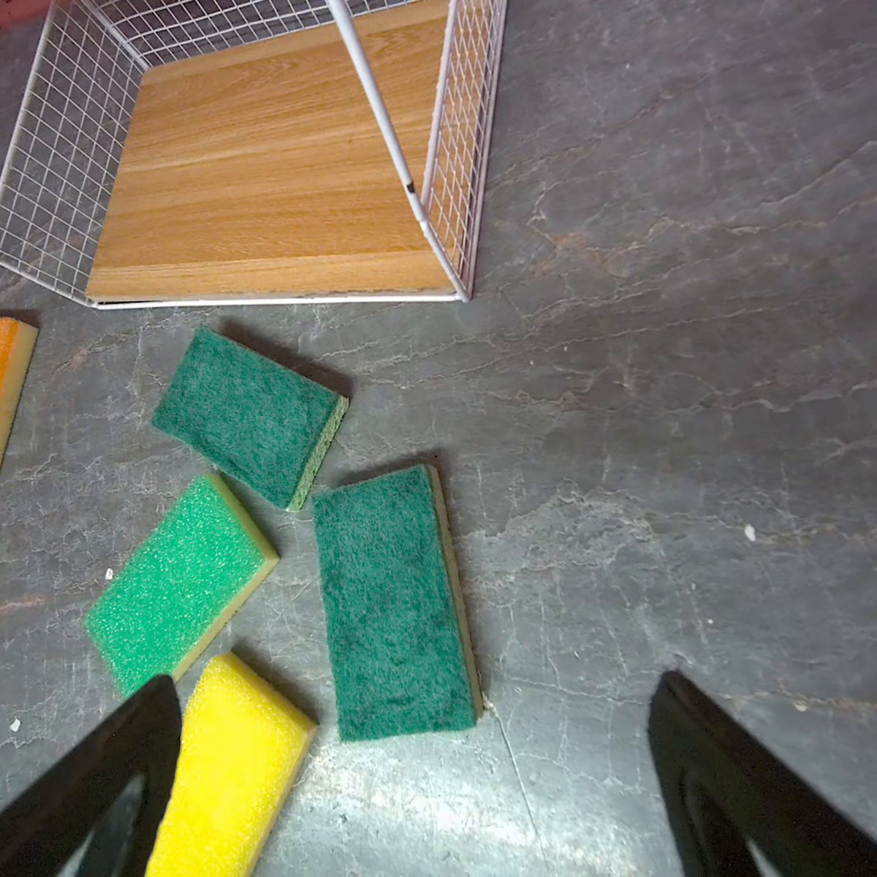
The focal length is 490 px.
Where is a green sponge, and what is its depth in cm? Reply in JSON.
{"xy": [394, 604], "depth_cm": 24.2}
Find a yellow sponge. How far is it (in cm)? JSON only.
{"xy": [248, 735], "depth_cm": 25.5}
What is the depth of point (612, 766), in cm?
21.6
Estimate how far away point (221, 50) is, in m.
0.378
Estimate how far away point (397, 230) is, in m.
0.290
